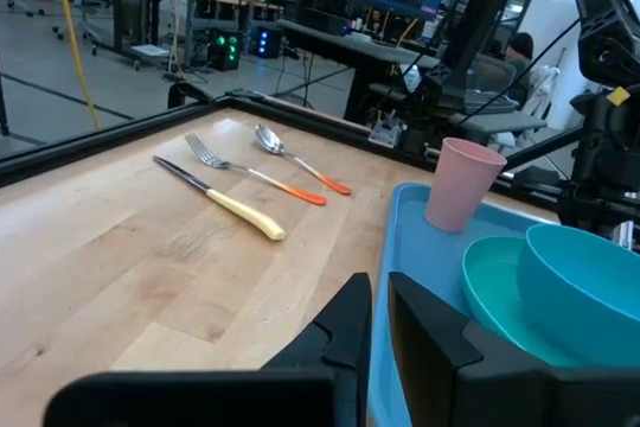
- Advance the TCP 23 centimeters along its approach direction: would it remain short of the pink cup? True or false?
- true
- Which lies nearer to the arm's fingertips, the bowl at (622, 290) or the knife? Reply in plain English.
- The nearer one: the knife.
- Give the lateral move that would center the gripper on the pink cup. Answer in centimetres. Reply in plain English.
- Around 15.1 centimeters to the right.
